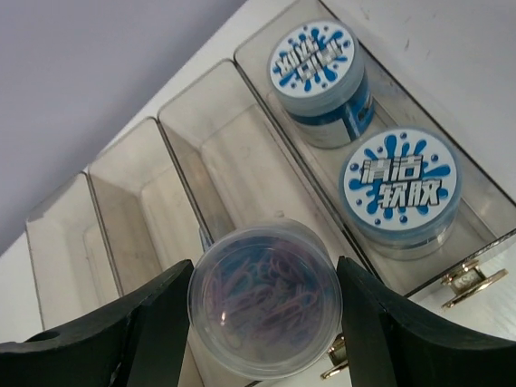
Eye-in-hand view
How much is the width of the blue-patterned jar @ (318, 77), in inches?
2 inches
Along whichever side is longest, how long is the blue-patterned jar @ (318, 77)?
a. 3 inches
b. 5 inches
a
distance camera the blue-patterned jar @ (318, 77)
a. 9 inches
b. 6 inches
a
